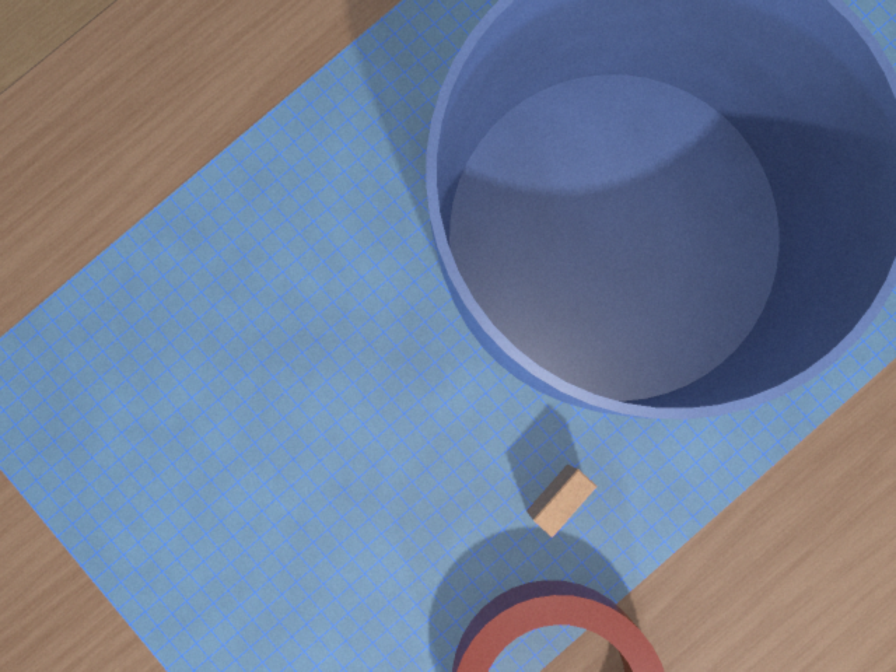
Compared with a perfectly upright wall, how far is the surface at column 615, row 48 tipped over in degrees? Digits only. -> 3
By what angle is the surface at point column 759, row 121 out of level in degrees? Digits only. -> 87
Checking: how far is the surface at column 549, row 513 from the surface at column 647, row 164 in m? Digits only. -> 0.193
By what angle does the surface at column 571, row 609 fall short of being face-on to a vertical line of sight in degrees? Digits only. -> 0
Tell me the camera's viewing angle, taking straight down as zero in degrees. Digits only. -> 4
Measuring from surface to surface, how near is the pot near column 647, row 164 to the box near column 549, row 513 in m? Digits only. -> 0.029
